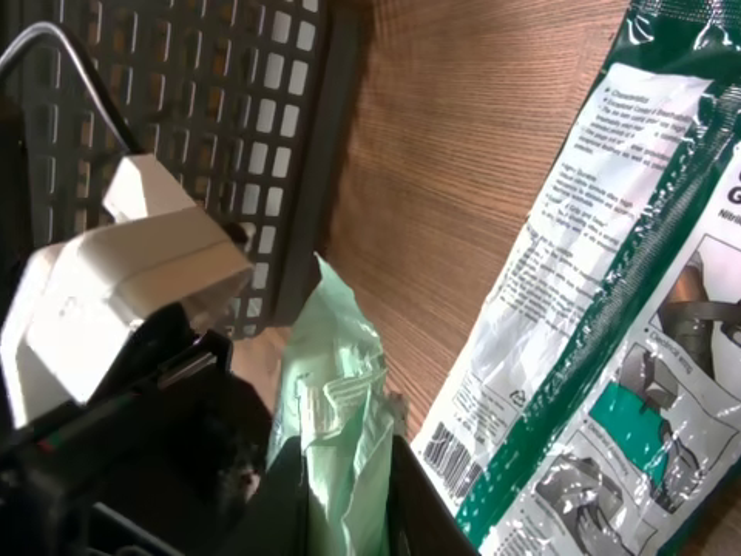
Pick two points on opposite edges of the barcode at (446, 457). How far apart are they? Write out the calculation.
True size ~ 3.3 cm
Edge pixels: (431, 437), (470, 487)
Size in pixels = sqrt((470 - 431)**2 + (487 - 437)**2) = 63 px
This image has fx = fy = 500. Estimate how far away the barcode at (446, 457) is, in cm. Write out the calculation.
Depth = focal length * true size / size in pixels = 500 * 3.3 / 63 = 26.2 cm
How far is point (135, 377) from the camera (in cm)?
16.1
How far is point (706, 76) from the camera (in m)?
0.174
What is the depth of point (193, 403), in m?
0.162
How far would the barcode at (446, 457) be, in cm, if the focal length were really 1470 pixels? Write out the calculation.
Depth = focal length * true size / size in pixels = 1470 * 3.3 / 63 = 77.0 cm
